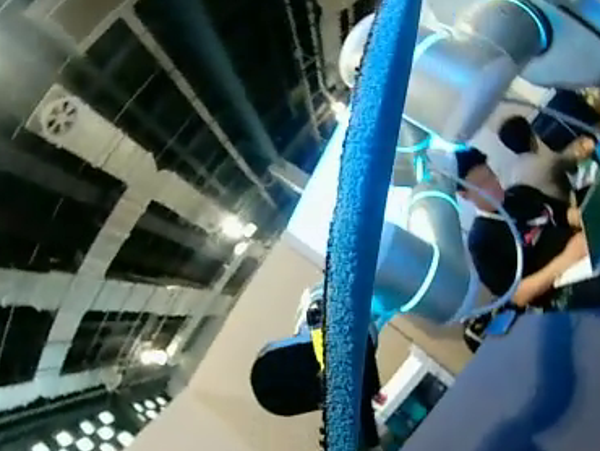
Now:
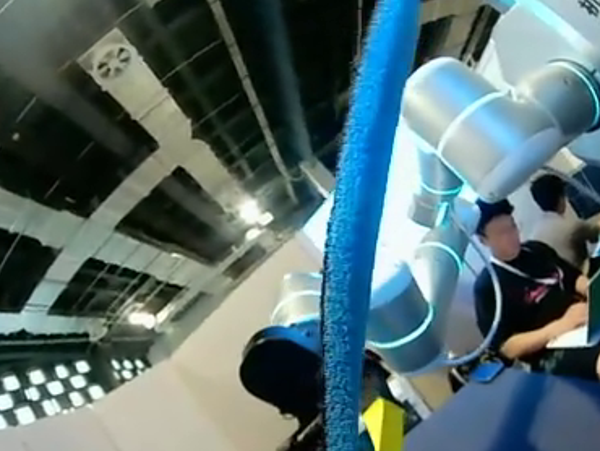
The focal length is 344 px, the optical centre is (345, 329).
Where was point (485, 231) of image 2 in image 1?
[465, 184]
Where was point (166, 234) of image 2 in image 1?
[156, 269]
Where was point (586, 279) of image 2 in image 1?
[576, 210]
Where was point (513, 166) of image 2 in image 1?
[472, 100]
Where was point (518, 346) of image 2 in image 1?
[525, 291]
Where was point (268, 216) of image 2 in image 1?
[251, 227]
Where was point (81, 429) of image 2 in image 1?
out of view
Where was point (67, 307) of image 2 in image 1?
[77, 363]
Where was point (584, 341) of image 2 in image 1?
[590, 272]
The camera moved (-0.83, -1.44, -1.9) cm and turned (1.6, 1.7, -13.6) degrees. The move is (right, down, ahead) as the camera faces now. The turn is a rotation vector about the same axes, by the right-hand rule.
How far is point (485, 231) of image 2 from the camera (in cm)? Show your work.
Match in image 1: (465, 184)
Lens distortion: too large to triangulate
Depth ≈ 126.4 cm
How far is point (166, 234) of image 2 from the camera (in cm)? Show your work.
Match in image 1: (156, 269)
Lens distortion: too large to triangulate
Depth ≈ 611.6 cm
